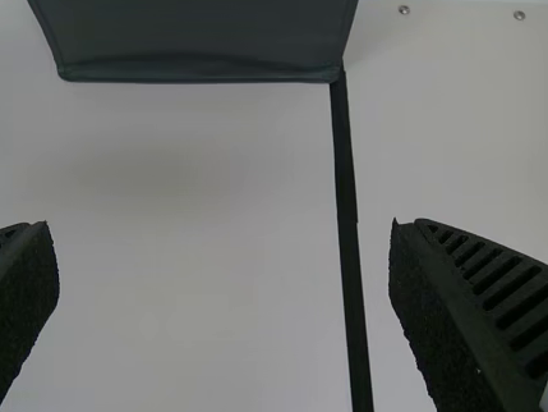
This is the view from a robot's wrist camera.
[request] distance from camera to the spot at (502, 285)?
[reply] ~3.4in
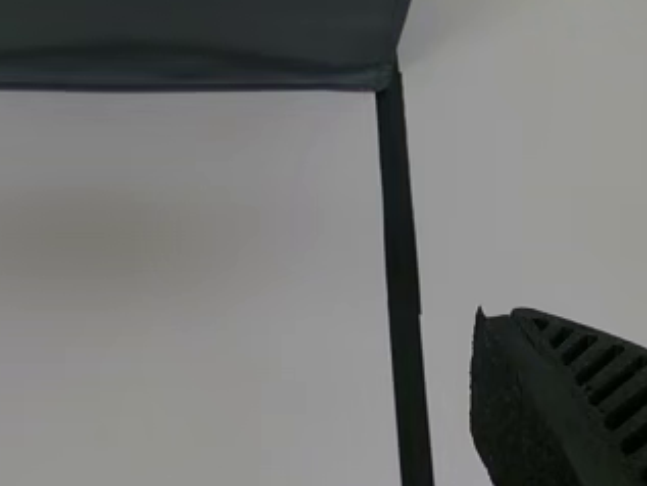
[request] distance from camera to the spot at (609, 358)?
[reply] ~4.0in
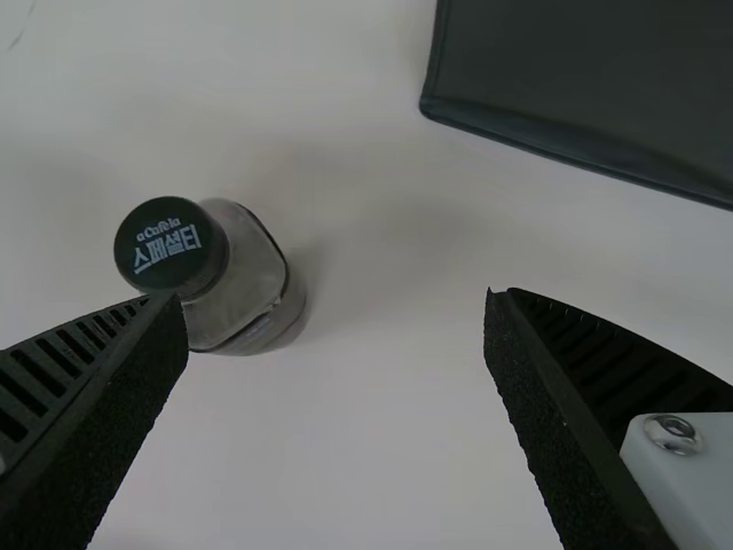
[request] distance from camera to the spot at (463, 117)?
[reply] ~13.6in
